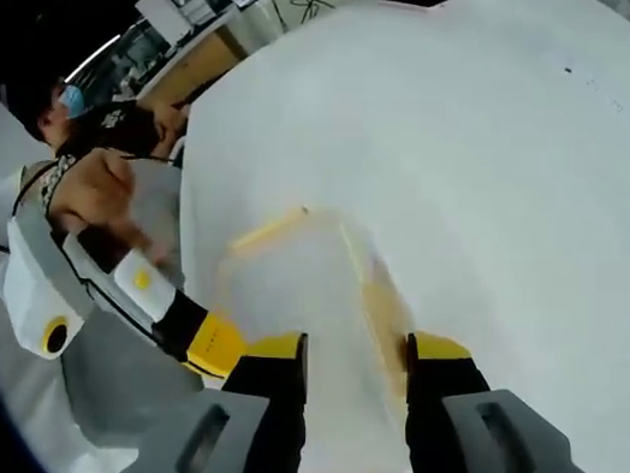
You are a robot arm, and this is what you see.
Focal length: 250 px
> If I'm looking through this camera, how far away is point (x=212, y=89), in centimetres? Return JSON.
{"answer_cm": 51.1}
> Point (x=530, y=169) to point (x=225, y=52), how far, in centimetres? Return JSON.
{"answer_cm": 197.1}
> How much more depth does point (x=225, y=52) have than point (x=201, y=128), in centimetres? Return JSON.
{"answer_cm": 96.4}
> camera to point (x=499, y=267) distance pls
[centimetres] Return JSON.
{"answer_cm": 15.1}
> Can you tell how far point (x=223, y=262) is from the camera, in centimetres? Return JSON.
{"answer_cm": 28.0}
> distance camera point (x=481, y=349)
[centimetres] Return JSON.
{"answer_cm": 14.0}
